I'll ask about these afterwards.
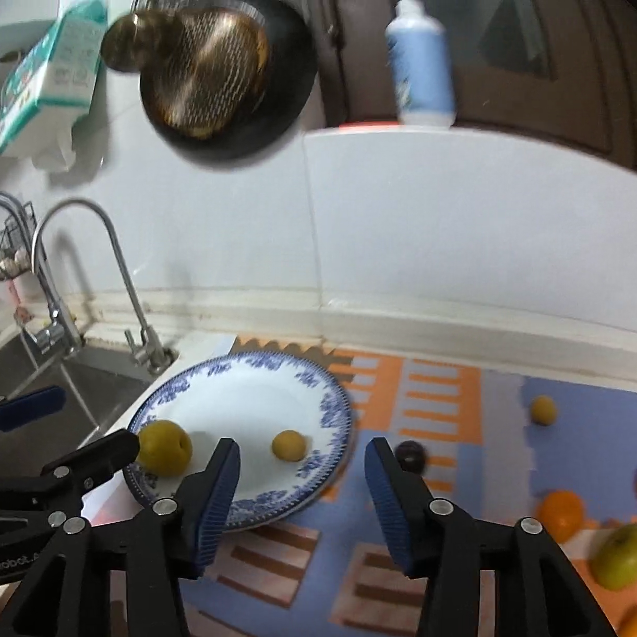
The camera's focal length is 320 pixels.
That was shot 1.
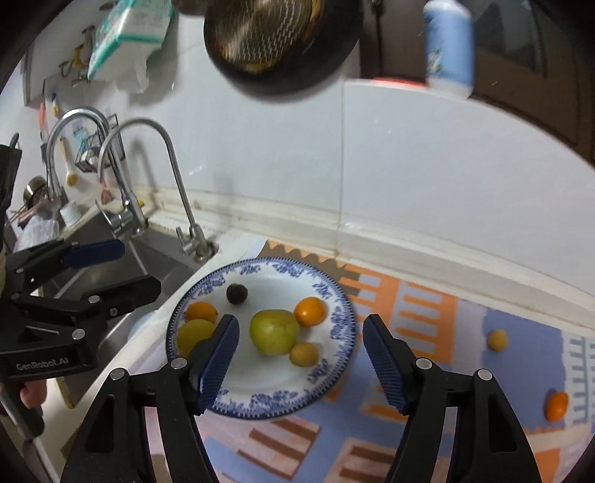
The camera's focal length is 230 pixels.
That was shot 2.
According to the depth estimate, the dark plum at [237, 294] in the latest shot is 267 millimetres from the camera.
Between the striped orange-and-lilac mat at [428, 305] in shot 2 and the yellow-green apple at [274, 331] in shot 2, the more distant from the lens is the striped orange-and-lilac mat.
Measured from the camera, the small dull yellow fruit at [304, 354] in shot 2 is 205 millimetres away.
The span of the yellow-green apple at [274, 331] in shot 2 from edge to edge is 48 millimetres.
